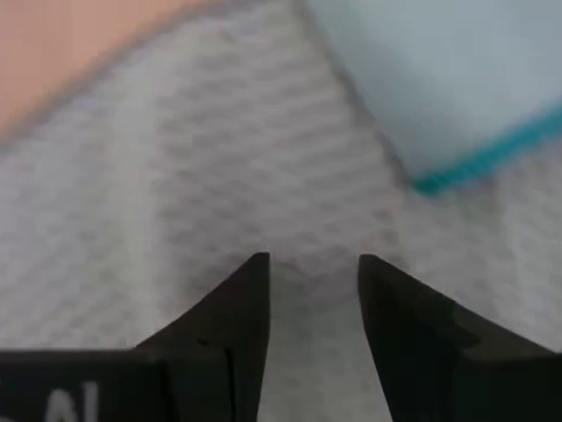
Query: What is the Euclidean distance between the grey towel located at column 204, row 176 and the spot at column 213, row 36? (in centimetres)
Result: ~4.2 centimetres
Query: Which has more distance from the camera: the spot at column 315, row 68 or the spot at column 464, row 400?
Result: The farther one is the spot at column 315, row 68.
Query: What is the distance between the camera and the grey towel located at column 204, row 176? (in centimetres)
Result: Its depth is about 11.7 centimetres.
Query: How far does the spot at column 128, row 202 sit from the spot at column 464, row 400? (in centimetres)
Result: That's roughly 10.3 centimetres.
